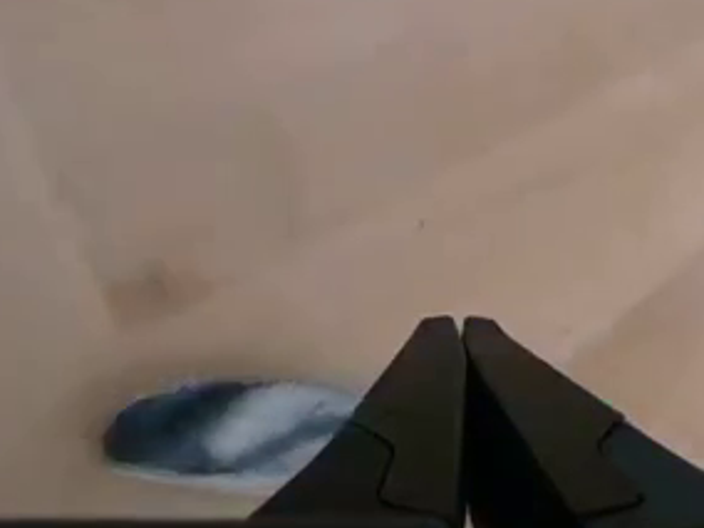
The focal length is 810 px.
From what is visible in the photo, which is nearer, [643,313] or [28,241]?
[28,241]

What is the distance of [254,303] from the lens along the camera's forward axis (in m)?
0.12

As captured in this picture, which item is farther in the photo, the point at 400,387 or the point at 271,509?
the point at 400,387

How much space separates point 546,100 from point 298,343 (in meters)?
0.07

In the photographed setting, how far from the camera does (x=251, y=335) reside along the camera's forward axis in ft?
0.40

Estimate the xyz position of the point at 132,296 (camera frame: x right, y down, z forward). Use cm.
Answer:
(-3.0, 0.4, 11.0)

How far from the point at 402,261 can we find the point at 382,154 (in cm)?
1.8

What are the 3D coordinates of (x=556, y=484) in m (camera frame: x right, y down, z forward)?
(0.016, 0.017, 0.064)

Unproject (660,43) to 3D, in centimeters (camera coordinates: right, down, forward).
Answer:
(6.9, -5.0, 17.5)

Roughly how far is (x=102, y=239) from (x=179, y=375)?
0.072 feet

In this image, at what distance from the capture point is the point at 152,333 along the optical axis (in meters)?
0.11

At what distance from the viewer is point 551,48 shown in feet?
0.51

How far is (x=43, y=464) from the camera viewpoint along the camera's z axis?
105 millimetres

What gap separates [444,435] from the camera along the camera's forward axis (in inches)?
2.84

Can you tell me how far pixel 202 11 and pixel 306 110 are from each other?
0.02m

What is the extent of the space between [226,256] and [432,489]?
0.06m

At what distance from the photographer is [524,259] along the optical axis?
152 millimetres

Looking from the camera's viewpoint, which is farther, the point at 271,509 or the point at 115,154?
the point at 115,154

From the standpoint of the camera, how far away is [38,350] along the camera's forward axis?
10.4cm

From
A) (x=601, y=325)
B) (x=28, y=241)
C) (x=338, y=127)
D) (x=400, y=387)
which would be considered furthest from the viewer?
(x=601, y=325)

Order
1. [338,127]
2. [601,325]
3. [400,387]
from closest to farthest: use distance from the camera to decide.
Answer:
[400,387] → [338,127] → [601,325]

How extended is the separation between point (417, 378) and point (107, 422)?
4.7 centimetres

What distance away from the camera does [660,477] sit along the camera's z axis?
0.06 meters
